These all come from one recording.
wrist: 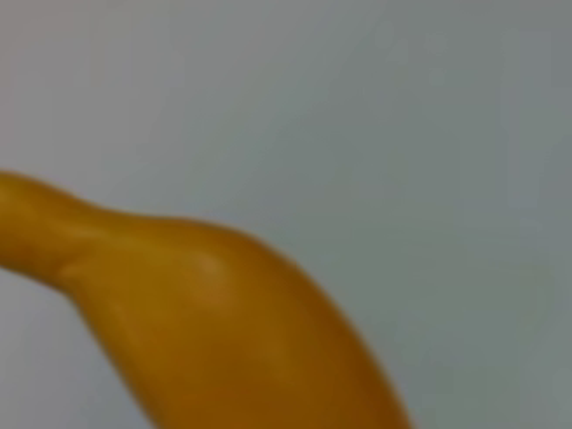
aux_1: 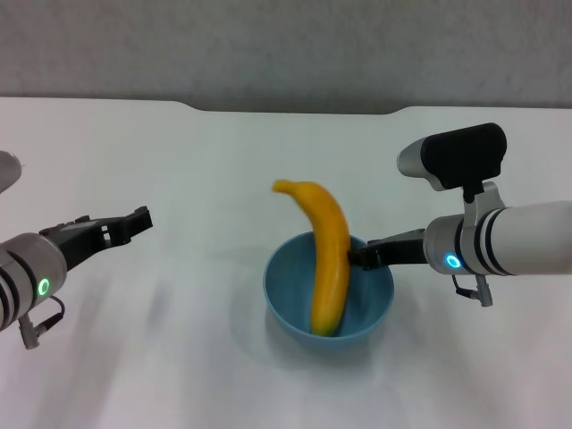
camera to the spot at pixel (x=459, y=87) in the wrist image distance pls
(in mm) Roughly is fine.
about 401 mm
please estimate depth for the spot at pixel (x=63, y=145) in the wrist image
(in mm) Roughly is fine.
about 426 mm
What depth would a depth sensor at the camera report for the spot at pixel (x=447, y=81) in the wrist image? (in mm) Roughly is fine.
about 406 mm
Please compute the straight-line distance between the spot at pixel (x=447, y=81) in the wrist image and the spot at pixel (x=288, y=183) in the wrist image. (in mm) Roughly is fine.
about 76 mm
